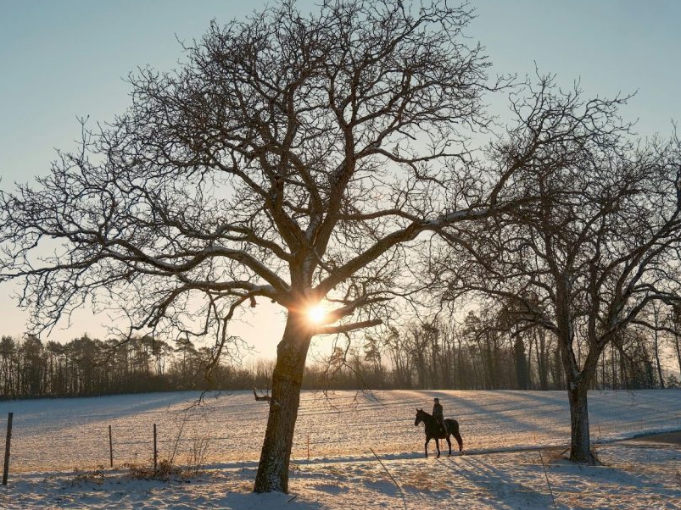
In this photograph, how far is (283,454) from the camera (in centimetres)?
1182

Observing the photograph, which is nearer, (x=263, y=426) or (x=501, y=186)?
(x=501, y=186)

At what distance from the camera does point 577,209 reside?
33.2ft

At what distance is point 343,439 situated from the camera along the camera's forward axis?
99.9 ft

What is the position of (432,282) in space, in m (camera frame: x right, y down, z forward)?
(1.83, 0.54, 11.08)

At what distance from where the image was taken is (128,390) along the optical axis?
78.9 meters

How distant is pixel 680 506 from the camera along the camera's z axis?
1154 centimetres

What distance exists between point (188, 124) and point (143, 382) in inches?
2982

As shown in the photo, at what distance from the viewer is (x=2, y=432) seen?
44.1 meters

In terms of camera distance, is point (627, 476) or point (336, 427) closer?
point (627, 476)

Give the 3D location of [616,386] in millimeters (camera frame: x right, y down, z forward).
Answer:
(11346, 5406, 22861)

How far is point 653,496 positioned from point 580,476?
3.06m

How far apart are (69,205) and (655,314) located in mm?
18095

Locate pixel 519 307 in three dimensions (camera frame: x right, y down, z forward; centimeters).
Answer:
(602, 175, 1879)

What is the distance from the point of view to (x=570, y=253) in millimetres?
9854

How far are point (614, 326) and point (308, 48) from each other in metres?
13.8

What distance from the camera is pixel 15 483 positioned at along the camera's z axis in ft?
38.9

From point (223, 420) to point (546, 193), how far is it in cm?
3841

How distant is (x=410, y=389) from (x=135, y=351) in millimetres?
69440

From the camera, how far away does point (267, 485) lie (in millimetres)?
11686

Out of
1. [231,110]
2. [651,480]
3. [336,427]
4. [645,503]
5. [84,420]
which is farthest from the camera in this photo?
[84,420]

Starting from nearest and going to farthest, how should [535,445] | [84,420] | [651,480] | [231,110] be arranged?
[231,110], [651,480], [535,445], [84,420]

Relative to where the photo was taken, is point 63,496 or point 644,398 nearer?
point 63,496
